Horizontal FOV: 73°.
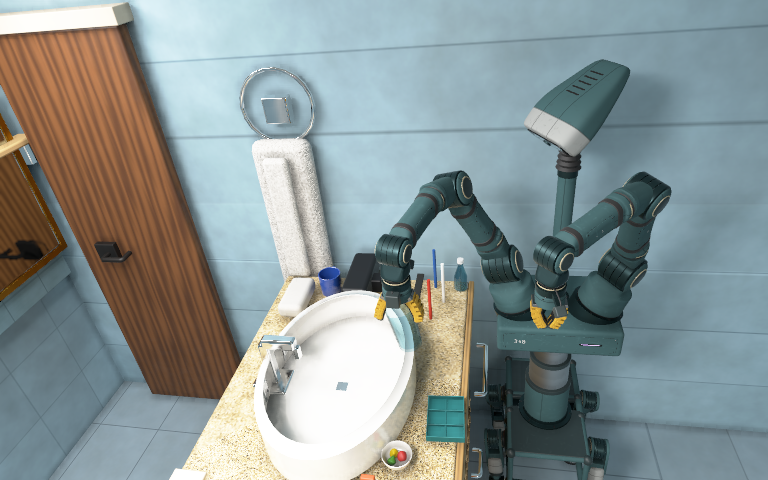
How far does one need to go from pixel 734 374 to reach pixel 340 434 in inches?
70.64

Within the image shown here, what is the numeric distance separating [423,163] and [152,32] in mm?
1093

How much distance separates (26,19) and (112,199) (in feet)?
2.400

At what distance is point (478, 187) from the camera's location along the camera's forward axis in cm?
198.6

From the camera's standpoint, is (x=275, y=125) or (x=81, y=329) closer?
(x=275, y=125)

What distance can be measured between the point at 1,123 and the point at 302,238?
1.289 m

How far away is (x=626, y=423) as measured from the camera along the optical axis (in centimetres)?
251.1

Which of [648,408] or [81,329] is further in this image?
[81,329]

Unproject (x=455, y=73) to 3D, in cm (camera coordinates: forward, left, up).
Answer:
(177.0, -24.3, 56.6)

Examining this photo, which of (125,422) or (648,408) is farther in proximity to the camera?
(125,422)

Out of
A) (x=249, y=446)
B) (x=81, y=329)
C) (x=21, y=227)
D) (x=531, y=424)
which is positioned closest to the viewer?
(x=249, y=446)

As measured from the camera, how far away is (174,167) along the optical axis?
214.9 centimetres

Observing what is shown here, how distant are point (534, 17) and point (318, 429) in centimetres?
143.1

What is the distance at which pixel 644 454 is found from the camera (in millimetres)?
2366

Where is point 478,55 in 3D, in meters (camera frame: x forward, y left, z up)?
(1.725, -0.313, 0.611)

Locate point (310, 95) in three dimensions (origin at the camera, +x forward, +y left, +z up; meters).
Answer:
(1.878, 0.265, 0.521)

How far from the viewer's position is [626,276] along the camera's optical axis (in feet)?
5.023

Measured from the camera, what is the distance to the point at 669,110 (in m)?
1.711

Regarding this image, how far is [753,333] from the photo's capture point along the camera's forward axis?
212.1cm

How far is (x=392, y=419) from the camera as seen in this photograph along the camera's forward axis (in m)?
1.451

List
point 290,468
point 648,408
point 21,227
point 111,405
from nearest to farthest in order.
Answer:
point 290,468
point 21,227
point 648,408
point 111,405

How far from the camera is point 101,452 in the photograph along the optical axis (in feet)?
8.750

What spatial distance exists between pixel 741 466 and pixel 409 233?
6.901 ft
